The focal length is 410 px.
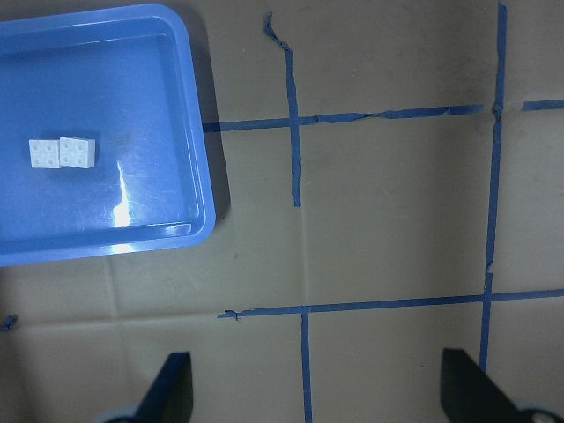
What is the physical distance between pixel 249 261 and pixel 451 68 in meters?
0.329

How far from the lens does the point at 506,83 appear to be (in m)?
0.468

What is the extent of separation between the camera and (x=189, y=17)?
1.481 feet

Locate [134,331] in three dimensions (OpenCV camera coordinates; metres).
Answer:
(-0.198, 0.160, 0.544)

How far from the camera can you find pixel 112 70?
464 millimetres

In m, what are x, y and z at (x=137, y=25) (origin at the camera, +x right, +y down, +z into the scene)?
(-0.156, -0.198, 0.435)

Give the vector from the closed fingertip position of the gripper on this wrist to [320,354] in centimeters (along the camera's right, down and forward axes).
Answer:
(3.7, 13.5, 39.1)

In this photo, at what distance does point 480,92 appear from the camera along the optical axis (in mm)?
471

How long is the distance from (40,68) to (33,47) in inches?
0.89

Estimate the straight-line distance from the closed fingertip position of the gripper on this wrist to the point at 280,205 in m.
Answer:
0.349

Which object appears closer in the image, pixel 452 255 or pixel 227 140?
pixel 227 140

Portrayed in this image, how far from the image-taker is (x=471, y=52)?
1.511ft

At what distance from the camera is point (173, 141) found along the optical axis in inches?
19.07

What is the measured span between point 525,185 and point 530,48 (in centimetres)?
15.7

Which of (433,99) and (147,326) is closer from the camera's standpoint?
(433,99)

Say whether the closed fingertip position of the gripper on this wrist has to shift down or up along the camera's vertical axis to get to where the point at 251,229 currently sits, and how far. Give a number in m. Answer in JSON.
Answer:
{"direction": "up", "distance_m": 0.035}

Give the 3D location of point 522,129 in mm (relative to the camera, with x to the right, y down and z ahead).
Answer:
(280, -96, 481)

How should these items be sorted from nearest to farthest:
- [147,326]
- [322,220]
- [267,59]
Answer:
[267,59] → [322,220] → [147,326]

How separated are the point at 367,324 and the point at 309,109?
287mm

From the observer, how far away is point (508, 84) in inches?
18.45

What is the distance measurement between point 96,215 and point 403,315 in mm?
411

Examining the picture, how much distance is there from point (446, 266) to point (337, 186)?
0.175m

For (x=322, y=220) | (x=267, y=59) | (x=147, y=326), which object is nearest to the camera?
(x=267, y=59)

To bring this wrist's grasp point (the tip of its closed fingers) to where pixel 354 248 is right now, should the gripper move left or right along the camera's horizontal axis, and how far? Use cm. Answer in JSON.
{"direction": "right", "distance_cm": 7.7}

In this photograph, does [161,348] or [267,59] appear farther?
[161,348]

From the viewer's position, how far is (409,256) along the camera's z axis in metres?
0.518

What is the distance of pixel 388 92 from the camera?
1.544 feet
